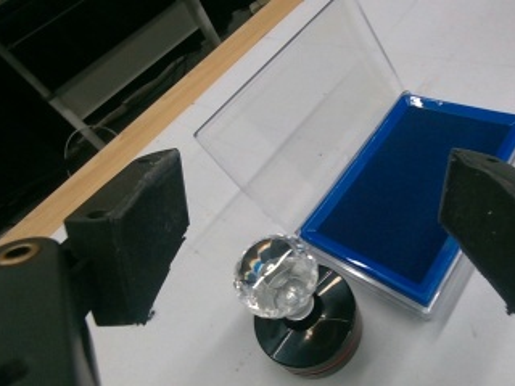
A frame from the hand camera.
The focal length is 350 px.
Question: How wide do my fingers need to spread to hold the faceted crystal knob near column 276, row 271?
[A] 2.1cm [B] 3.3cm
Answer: [B] 3.3cm

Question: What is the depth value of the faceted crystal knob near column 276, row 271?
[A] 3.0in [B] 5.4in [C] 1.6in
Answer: [B] 5.4in

